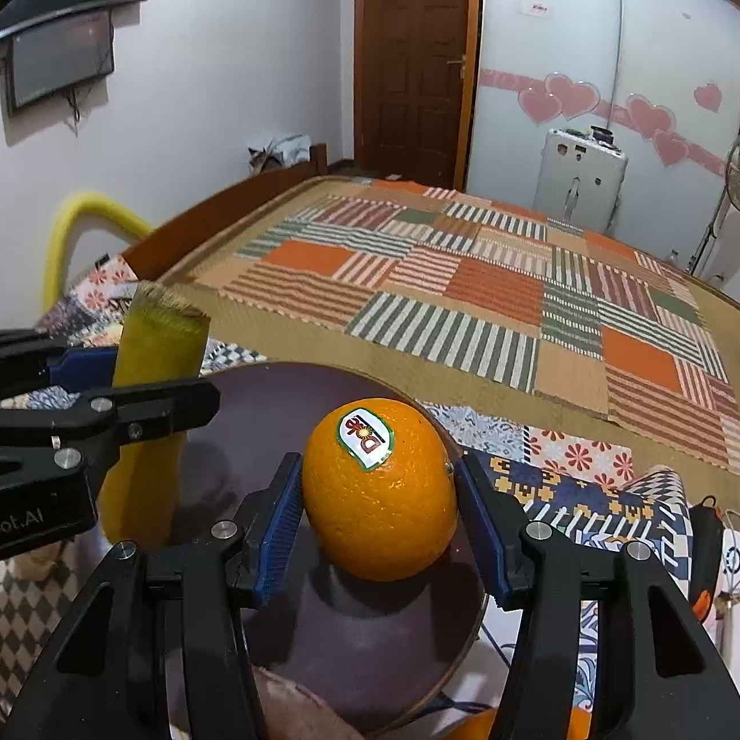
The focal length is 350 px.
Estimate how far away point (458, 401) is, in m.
0.445
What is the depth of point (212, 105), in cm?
110.1
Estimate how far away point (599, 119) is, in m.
1.113
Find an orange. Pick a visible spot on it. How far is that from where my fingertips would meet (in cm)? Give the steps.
Where the fingertips would meet: at (380, 475), depth ~ 12.9 cm
Orange: at (380, 504), depth ~ 8.8 cm
Ahead = object depth - fingertip depth = 8.8 - 12.9 = -4.1 cm
Right of the fingertips ~ 0.0 cm
Down from the fingertips ~ -0.3 cm
Straight-line distance = sqrt(ahead**2 + right**2 + down**2) = sqrt((-4.1)**2 + 0.0**2 + (-0.3)**2) = 4.1 cm
